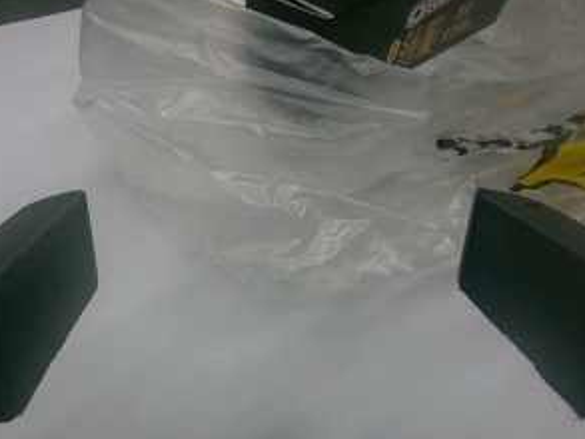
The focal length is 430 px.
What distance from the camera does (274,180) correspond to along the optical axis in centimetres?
14.8

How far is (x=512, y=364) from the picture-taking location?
6.54 inches

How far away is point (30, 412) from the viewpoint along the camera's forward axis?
0.443 ft

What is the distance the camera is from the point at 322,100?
0.16 m

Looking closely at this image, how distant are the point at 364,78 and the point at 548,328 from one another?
0.10 meters

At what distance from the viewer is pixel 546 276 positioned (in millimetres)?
81

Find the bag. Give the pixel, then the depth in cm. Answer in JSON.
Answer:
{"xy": [296, 160], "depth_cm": 17.5}

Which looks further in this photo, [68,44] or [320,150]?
[68,44]

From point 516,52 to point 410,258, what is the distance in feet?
0.77

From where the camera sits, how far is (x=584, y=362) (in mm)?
75

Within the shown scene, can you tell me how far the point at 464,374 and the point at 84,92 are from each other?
192 millimetres

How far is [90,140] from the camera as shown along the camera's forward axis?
0.835 ft

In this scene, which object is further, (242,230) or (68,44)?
(68,44)

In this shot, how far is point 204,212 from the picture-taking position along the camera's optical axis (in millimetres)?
155

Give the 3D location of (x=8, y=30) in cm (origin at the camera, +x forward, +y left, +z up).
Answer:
(37.7, 26.4, 17.6)

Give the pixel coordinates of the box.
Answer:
[370,4]

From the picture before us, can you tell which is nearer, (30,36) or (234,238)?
(234,238)

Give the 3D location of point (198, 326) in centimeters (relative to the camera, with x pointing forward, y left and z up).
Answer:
(16.5, 3.7, -4.1)

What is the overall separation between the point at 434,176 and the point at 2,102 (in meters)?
0.28
